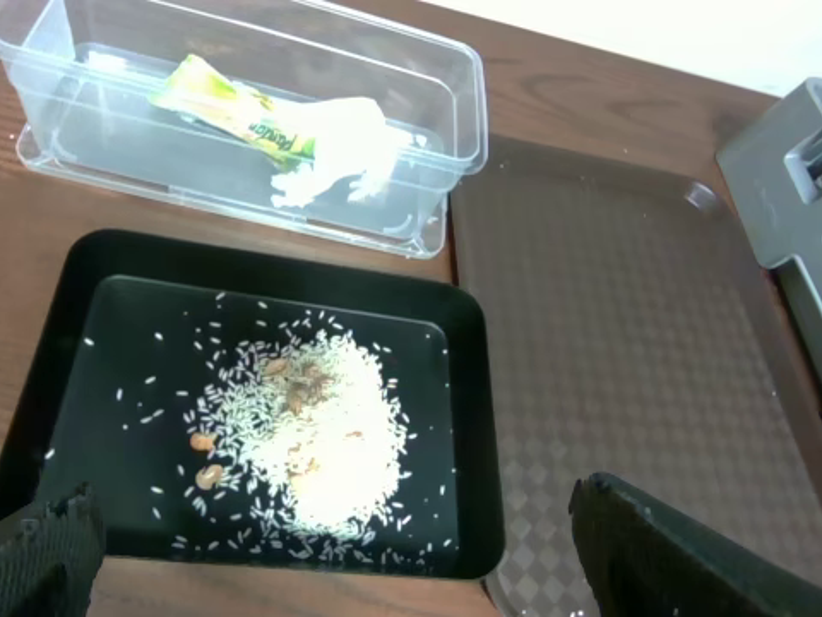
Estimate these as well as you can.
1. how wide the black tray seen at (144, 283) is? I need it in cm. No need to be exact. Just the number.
19
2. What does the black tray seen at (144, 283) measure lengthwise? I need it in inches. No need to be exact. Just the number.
11
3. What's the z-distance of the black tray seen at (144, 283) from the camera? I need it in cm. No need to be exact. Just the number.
37
